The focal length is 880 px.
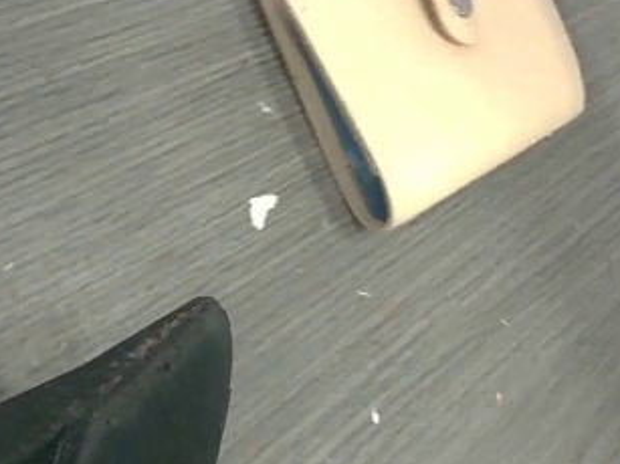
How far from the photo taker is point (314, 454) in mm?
220

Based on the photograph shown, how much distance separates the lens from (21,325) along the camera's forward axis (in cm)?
18.6

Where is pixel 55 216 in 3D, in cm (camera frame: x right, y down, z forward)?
(-5.2, -0.3, 19.4)

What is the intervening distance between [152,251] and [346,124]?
66mm

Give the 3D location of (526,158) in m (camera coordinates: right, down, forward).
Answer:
(0.075, -0.025, 0.293)

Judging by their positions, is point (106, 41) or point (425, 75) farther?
point (425, 75)

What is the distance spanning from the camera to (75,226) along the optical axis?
0.20m

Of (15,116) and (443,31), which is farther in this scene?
(443,31)

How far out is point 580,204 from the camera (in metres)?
0.31

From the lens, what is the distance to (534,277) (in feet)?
0.93

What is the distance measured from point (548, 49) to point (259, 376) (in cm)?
14.4

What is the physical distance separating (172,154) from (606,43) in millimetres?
205

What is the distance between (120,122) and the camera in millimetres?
207

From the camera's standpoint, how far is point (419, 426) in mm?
242

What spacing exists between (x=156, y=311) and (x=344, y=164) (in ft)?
0.23

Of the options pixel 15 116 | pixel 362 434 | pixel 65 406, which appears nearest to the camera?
pixel 65 406

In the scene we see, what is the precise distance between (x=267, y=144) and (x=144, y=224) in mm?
42

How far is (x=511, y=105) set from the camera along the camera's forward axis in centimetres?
26.2

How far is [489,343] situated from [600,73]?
5.20 inches

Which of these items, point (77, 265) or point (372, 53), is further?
point (372, 53)

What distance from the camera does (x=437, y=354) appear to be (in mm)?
251

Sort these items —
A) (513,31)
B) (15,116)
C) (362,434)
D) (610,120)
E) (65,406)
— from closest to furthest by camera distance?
(65,406), (15,116), (362,434), (513,31), (610,120)

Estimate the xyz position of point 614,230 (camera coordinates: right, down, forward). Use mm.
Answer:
(115, 0, 317)
